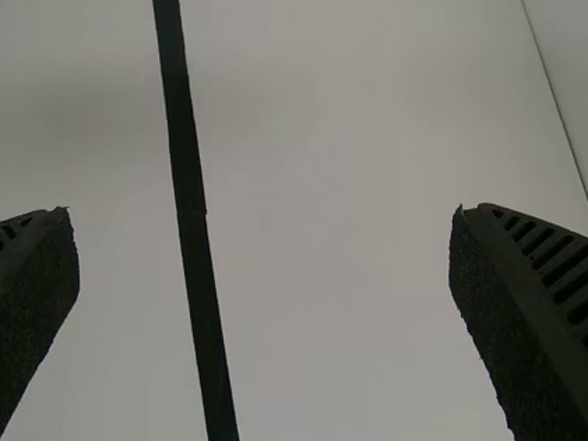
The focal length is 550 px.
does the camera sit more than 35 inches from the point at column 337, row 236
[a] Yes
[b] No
b
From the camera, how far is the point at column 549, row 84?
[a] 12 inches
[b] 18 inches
b
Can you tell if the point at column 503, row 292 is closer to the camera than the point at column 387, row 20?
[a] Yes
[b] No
a
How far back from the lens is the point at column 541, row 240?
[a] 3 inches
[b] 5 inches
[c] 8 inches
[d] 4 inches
d
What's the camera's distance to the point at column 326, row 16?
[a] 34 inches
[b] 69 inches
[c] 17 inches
c
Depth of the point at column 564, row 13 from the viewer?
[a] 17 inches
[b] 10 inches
a
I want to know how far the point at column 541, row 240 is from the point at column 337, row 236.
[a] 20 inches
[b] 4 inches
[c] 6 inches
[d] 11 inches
d
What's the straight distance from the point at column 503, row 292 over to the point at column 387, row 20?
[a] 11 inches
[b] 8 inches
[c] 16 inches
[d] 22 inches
c
